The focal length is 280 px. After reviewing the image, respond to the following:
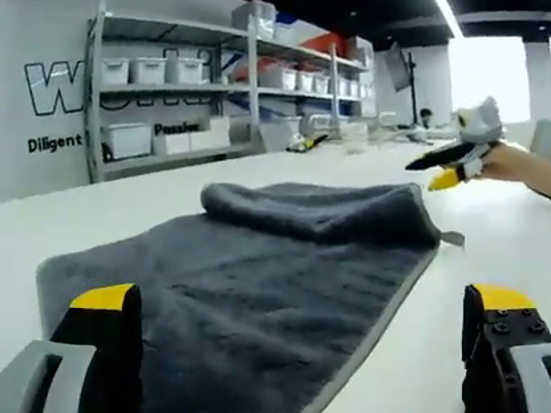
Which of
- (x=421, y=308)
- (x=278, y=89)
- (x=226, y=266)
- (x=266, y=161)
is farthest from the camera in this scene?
(x=278, y=89)

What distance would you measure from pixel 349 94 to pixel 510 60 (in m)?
3.57

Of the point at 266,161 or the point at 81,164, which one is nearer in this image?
the point at 266,161

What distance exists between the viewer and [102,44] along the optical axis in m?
1.90

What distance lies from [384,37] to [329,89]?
2.76m

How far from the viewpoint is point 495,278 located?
0.20m

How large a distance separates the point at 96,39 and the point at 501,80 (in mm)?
6275

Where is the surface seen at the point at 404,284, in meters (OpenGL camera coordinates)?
(0.111, -0.072, -0.223)

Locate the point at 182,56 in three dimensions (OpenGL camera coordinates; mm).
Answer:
(-1032, 1554, -2579)

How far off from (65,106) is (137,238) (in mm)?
2374

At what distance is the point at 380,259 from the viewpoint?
0.26m

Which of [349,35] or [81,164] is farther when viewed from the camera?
[349,35]

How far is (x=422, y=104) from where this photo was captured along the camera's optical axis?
203.75 inches

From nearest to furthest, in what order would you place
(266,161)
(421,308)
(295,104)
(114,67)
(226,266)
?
(421,308) < (226,266) < (266,161) < (114,67) < (295,104)

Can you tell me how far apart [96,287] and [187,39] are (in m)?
2.89

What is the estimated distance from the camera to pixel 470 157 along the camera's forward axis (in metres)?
0.34

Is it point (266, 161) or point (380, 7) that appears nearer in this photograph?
point (266, 161)

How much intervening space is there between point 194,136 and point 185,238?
2172 mm

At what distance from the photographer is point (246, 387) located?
0.12 m

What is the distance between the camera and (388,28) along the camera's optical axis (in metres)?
4.52

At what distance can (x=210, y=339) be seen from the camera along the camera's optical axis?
0.16m

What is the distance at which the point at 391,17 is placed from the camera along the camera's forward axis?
3.94 metres

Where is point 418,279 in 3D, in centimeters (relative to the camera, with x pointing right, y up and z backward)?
(13.2, -7.3, -23.6)
